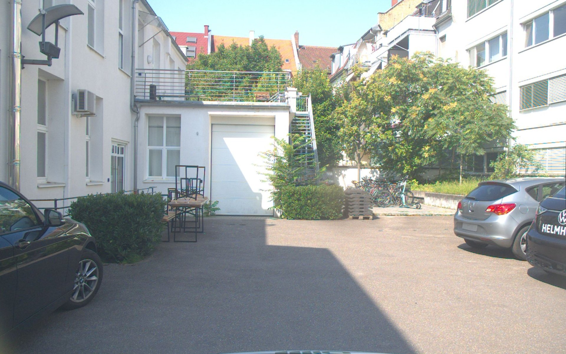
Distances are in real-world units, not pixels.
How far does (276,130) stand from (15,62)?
398 inches

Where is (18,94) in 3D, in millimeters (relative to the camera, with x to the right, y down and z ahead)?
(-5018, -1409, 8862)

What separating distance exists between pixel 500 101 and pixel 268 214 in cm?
1540

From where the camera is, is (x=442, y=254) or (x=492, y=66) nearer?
(x=442, y=254)

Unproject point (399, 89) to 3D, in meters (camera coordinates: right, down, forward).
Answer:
(5.64, -4.07, 24.09)

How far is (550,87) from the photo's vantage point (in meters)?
22.1

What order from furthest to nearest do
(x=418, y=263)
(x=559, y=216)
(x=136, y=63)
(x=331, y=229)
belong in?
(x=136, y=63) > (x=331, y=229) > (x=418, y=263) > (x=559, y=216)

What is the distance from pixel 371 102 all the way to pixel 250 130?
9.63 meters

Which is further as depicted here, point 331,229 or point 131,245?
point 331,229

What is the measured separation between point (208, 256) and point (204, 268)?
102 cm

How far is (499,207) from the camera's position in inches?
349

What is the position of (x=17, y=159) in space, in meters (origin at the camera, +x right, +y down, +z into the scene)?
(-5.01, -0.26, 8.83)

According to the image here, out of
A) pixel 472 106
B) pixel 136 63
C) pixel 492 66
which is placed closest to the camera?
pixel 136 63

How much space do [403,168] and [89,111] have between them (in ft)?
58.3

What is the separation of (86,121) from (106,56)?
2.56m

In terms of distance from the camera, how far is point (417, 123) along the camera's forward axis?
2396 centimetres

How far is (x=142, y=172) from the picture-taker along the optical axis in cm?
1755

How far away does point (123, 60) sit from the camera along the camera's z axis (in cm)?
1705

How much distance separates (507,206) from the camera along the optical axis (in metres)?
8.86

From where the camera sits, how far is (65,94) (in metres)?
11.5

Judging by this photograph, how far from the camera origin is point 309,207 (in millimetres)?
15768

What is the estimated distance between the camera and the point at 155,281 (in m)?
6.43

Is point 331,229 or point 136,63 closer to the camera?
point 331,229
